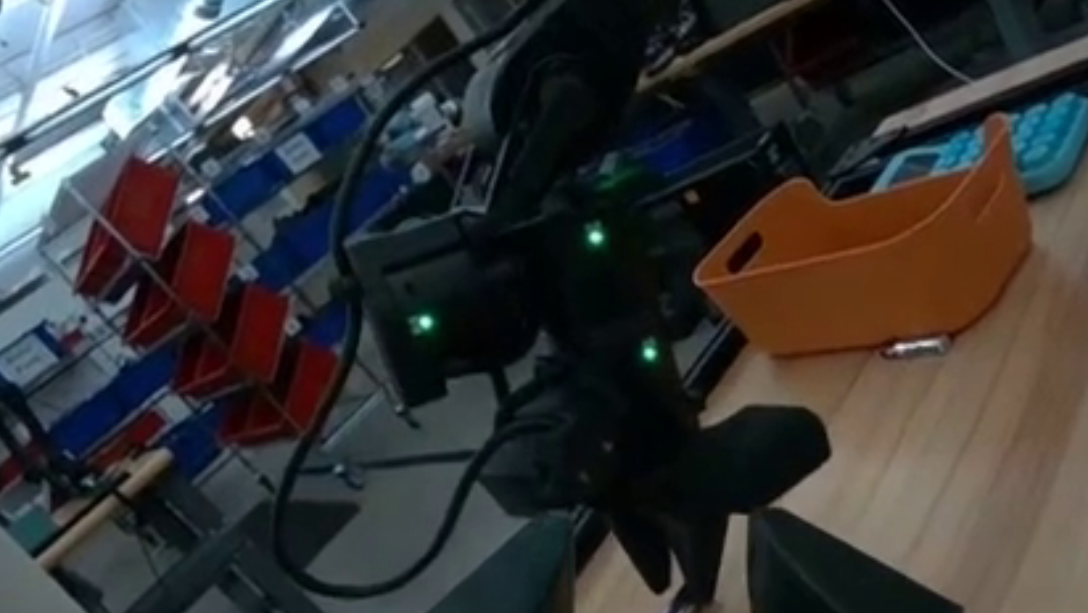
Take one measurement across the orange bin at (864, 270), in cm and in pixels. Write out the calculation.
Physical span ≈ 20.1 cm
Edges: (720, 305), (1029, 207)
Span in the image = √((1029 - 720)² + (305 - 207)²) = 324 px
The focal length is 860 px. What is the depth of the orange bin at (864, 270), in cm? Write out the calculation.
Distance from the camera = focal length × physical span / span in the image = 860 × 20.1 / 324 = 53.4 cm
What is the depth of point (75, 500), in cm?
251.9
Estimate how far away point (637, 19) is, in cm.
35.6
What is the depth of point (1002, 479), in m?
0.394
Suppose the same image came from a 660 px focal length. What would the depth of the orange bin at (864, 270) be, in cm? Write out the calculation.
Distance from the camera = focal length × physical span / span in the image = 660 × 20.1 / 324 = 40.9 cm
